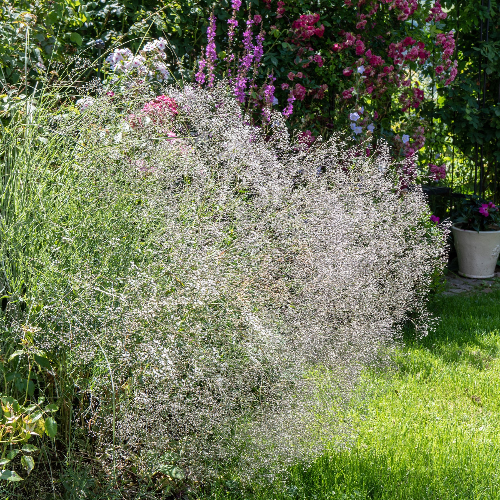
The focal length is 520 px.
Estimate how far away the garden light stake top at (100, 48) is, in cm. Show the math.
Opposite edges: (99, 38), (99, 78)
Physical size: about 27.5 cm
Size in the image = 78 - 38 = 40 px
Distance from the camera = focal length * physical size / size in the image = 520 * 27.5 / 40 = 357.5 cm
